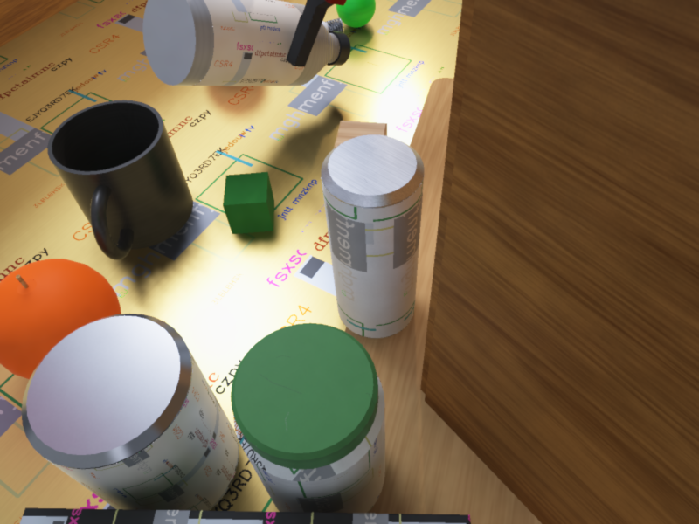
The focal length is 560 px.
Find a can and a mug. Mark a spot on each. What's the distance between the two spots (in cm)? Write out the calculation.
Can: pixel (374, 231), depth ≈ 28.8 cm
Mug: pixel (128, 189), depth ≈ 39.3 cm
Offset in the image plane ≈ 17.0 cm
Depth offset = 39.3 - 28.8 = 10.5 cm
Straight-line distance = √(offset in the image plane² + depth offset²) = √(17.0² + 10.5²) = 20.0 cm
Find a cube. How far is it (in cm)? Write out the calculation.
Position in the image: (249, 203)
Edges: (246, 174), (250, 231)
Span in the image = √((250 - 246)² + (231 - 174)²) = 57 px
Physical span ≈ 4.4 cm
Distance = focal length × physical span / span in the image = 560 × 4.4 / 57 = 43.2 cm
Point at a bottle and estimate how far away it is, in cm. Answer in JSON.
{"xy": [232, 43], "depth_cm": 40.4}
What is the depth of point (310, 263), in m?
0.421
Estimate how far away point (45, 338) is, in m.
0.322
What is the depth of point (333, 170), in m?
0.285
